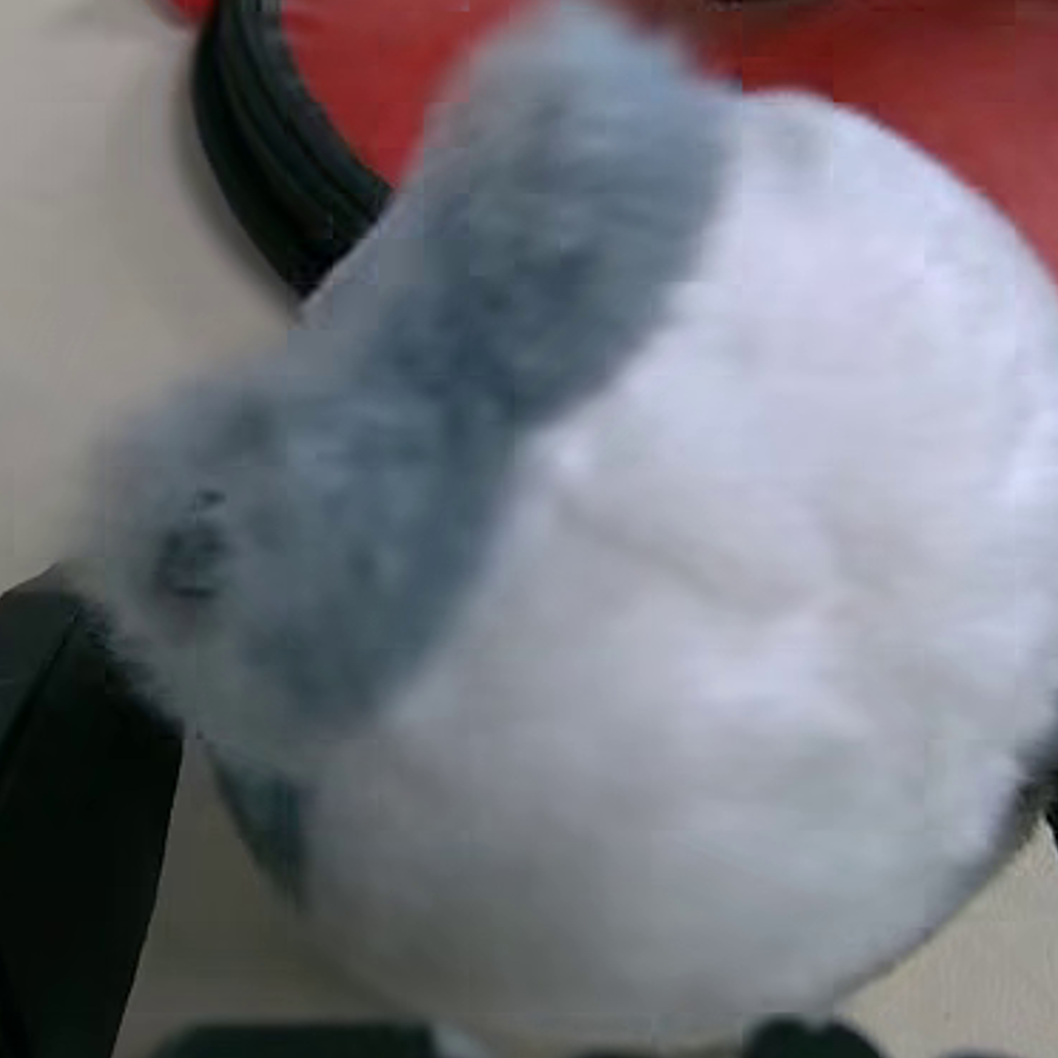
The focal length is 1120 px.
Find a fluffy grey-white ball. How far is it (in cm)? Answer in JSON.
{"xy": [698, 564], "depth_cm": 6.1}
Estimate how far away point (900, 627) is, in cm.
6.4
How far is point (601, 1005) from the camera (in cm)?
6.2
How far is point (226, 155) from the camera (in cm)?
16.2
